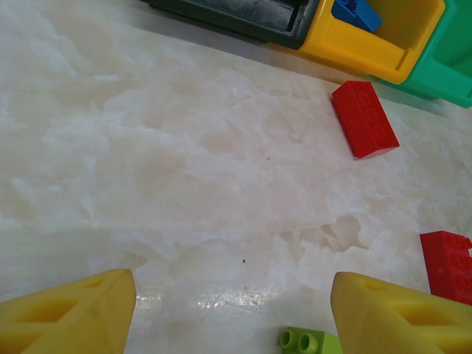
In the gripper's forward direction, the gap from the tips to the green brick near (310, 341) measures 2.3 centimeters.
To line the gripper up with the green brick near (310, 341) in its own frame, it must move 6.2 centimeters down.
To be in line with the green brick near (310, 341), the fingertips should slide 3.8 centimeters right.
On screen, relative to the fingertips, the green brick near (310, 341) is lower.
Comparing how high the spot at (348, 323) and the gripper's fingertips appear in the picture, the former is lower.
